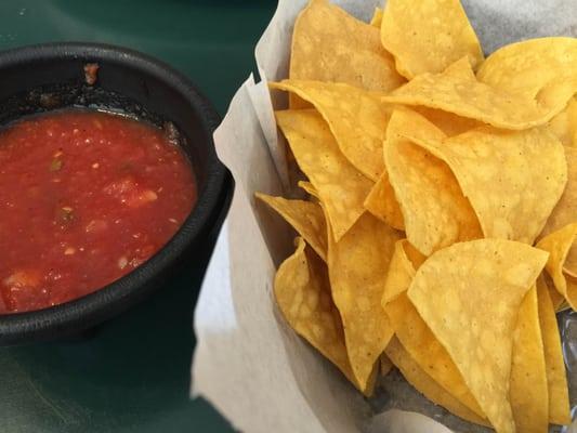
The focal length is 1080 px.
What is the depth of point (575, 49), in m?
0.45
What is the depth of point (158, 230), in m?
0.43
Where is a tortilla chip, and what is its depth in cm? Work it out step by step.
Location: (482, 99)
Edge pixels: (382, 96), (562, 109)
Apparent span = sqrt((562 - 382)^2 + (109 - 96)^2) = 180 px
True span ≈ 7.0 cm
Depth = focal length * true span / apparent span = 1080 * 7.0 / 180 = 42.0 cm
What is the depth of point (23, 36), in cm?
55.2
